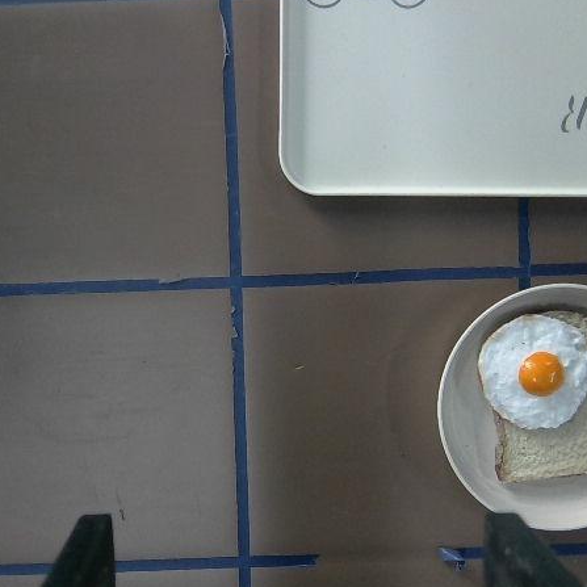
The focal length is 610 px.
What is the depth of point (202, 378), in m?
0.512
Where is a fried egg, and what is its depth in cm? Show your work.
Location: (536, 361)
Edge pixels: (483, 345), (585, 396)
Span in the image = √((585 - 483)² + (396 - 345)²) = 114 px
True span ≈ 9.1 cm
Distance from the camera = focal length × true span / span in the image = 610 × 9.1 / 114 = 48.7 cm
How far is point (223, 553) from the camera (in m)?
0.519
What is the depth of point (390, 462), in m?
0.514
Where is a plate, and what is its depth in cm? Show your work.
Location: (574, 502)
Edge pixels: (550, 285), (550, 529)
Span in the image = 529 - 285 = 244 px
True span ≈ 20.0 cm
Distance from the camera = focal length × true span / span in the image = 610 × 20.0 / 244 = 50.0 cm
